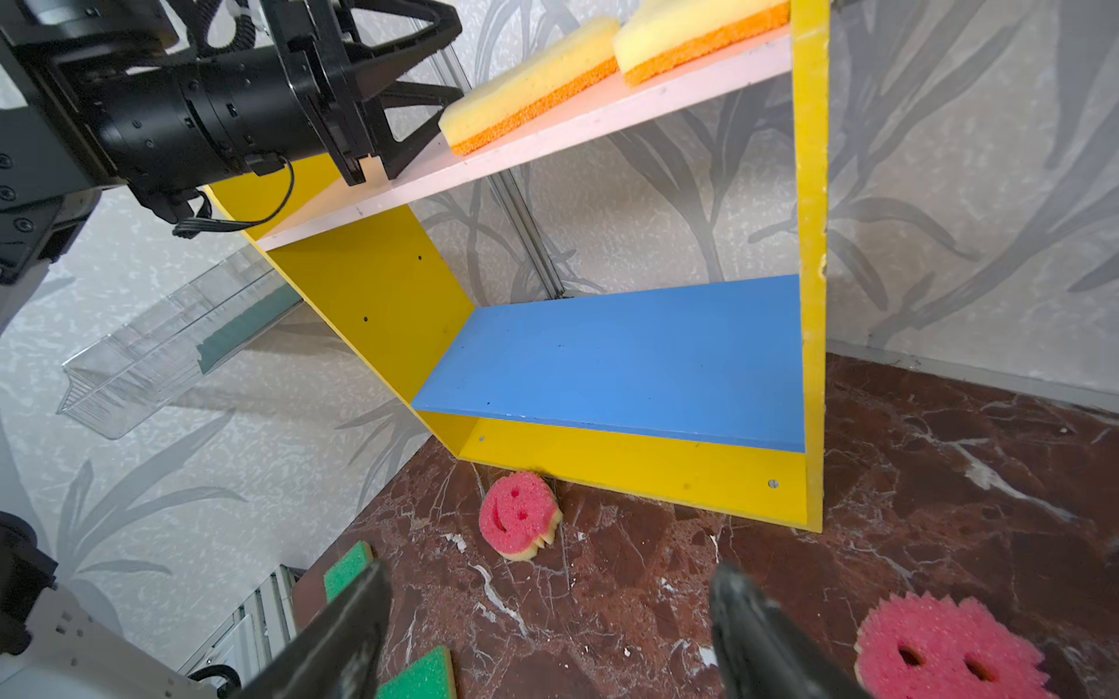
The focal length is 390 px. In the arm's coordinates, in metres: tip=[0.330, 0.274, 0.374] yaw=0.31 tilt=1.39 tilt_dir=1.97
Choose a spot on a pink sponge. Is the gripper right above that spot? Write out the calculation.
Pink sponge: pixel (934, 649)
Going straight down, the gripper lands: below the image
Error right in the image ≈ 0.159 m
Error up in the image ≈ 0.051 m
Image right, in the arm's axes = (cos(yaw), sin(yaw)) = (cos(0.31), sin(0.31)) = (0.952, 0.305)
Image up, in the arm's axes = (-sin(yaw), cos(yaw)) = (-0.305, 0.952)
Move = error right * image right + error up * image up = 0.159 * (0.952, 0.305) + 0.051 * (-0.305, 0.952) = (0.136, 0.097) m
New position = tip + move = (0.330, 0.274) + (0.136, 0.097) = (0.466, 0.371) m
Length of the move = sqrt(0.136^2 + 0.097^2) = 0.167 m
Lined up (within 0.02 m)? 0.167 >= 0.02, so no
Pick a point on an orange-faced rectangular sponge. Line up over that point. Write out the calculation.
Orange-faced rectangular sponge: pixel (674, 30)
Going straight down, the gripper lands: below the image
Error right in the image ≈ 0.095 m
Error up in the image ≈ 0.183 m
Image right, in the arm's axes = (cos(yaw), sin(yaw)) = (cos(0.31), sin(0.31)) = (0.952, 0.305)
Image up, in the arm's axes = (-sin(yaw), cos(yaw)) = (-0.305, 0.952)
Move = error right * image right + error up * image up = 0.095 * (0.952, 0.305) + 0.183 * (-0.305, 0.952) = (0.035, 0.203) m
New position = tip + move = (0.330, 0.274) + (0.035, 0.203) = (0.365, 0.477) m
Length of the move = sqrt(0.035^2 + 0.203^2) = 0.206 m
Lined up before the move (within 0.02 m)? 0.206 >= 0.02, so no
